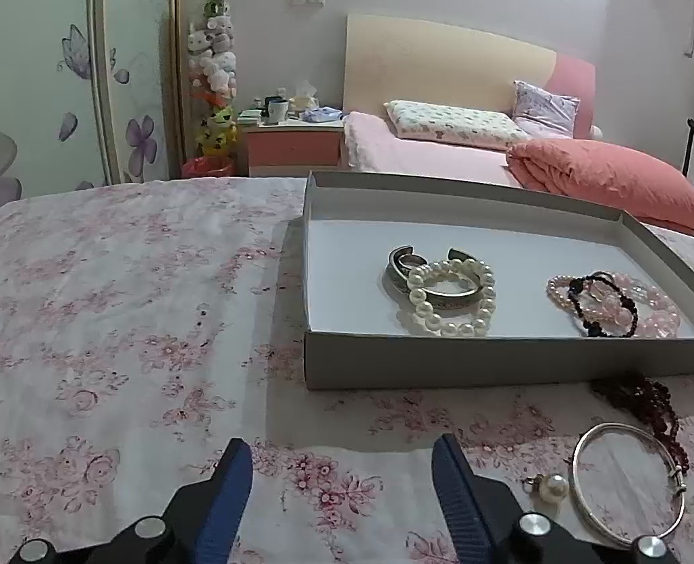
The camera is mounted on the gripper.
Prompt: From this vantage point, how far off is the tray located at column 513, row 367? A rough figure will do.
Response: It's about 18 cm away.

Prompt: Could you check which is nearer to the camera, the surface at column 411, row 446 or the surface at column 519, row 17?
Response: The surface at column 411, row 446 is nearer the lens.

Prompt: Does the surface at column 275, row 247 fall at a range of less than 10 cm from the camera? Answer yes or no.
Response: no

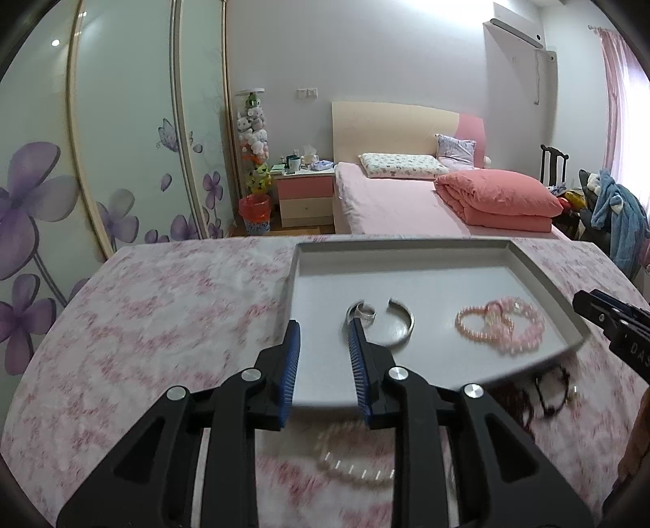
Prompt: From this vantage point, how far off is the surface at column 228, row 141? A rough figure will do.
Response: It's about 186 cm away.

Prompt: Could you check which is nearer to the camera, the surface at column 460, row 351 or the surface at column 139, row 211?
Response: The surface at column 460, row 351 is nearer the lens.

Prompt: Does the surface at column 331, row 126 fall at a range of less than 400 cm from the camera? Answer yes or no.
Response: yes

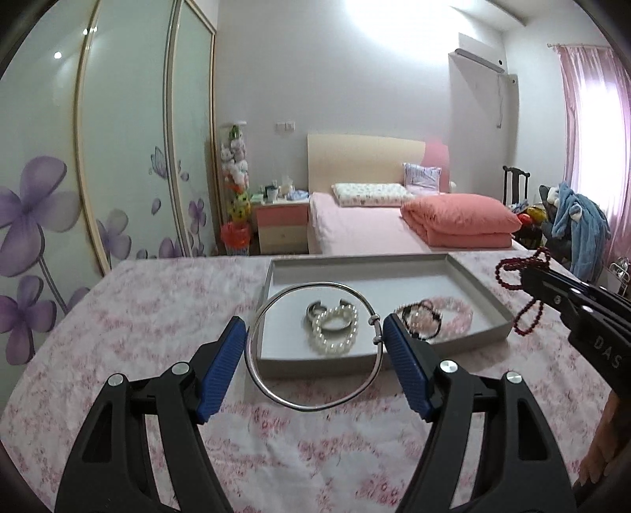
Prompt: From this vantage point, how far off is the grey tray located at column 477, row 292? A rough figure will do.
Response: It's about 32 cm away.

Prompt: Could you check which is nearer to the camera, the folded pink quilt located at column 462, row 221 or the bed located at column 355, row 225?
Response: The folded pink quilt is nearer the lens.

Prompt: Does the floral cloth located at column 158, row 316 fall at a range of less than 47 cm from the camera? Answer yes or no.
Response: yes

